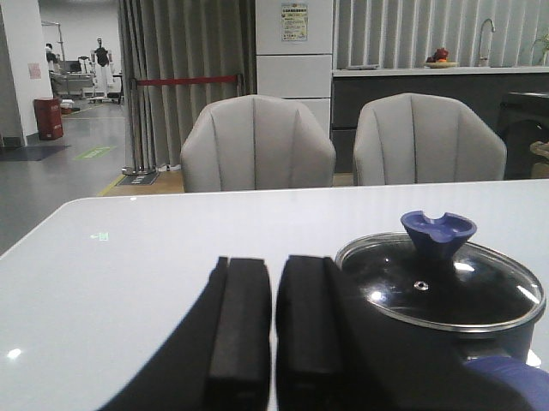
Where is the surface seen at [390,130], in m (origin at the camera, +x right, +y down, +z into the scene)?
(0.374, -0.186, 1.367)

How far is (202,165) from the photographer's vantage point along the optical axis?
4.106ft

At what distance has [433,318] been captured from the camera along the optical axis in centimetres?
31.0

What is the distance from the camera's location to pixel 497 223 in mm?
729

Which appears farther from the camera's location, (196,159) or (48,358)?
(196,159)

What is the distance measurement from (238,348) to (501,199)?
2.921 feet

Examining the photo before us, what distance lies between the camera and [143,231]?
0.707 m

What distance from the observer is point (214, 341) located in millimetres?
86

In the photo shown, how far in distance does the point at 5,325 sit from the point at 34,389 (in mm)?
124

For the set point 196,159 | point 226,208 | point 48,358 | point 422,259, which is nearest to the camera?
point 422,259

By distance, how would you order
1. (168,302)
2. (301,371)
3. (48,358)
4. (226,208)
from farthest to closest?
(226,208) → (168,302) → (48,358) → (301,371)

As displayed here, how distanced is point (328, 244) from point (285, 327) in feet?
1.843

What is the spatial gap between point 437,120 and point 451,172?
176 millimetres

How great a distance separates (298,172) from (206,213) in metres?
0.588

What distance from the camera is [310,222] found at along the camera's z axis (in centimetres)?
74.3

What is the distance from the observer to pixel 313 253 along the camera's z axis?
24.73 inches

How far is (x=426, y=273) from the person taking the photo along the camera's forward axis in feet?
1.173

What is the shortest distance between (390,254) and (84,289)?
375 millimetres

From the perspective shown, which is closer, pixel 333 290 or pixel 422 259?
pixel 333 290

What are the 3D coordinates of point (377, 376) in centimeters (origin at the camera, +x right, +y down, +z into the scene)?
(1.8, 3.2, 7.3)

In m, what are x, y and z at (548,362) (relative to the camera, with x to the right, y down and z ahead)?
(0.253, 0.162, 0.394)

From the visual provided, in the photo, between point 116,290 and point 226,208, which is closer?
point 116,290

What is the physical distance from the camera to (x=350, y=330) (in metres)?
0.088
